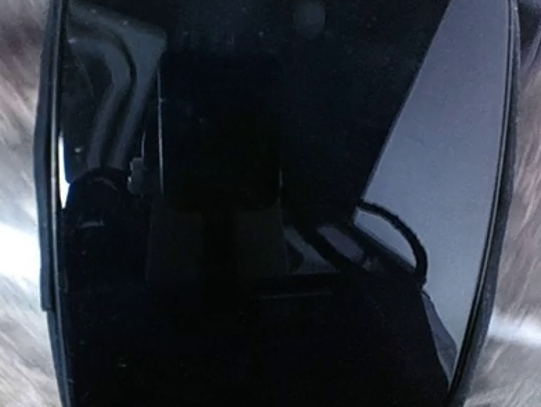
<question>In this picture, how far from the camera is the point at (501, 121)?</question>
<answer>7.1 cm or so.</answer>
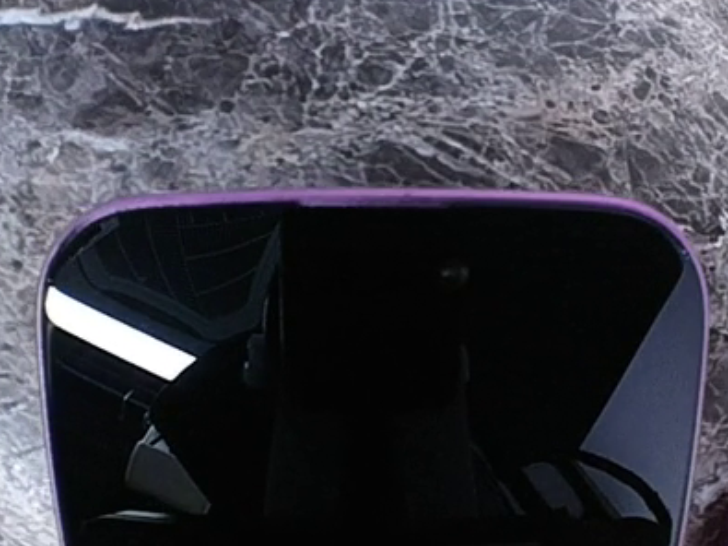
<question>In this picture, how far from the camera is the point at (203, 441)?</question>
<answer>6.7 cm or so.</answer>
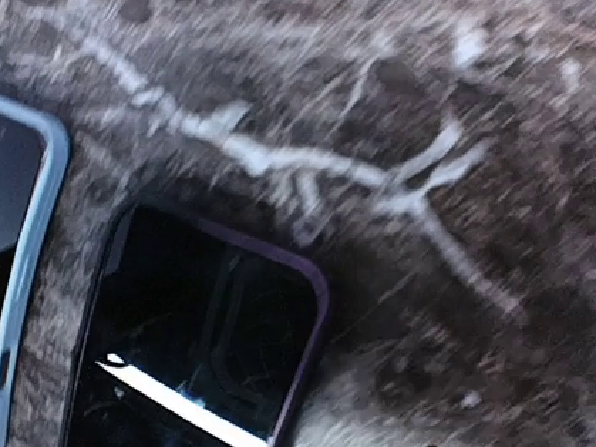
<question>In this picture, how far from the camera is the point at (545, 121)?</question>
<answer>12.0 cm or so.</answer>
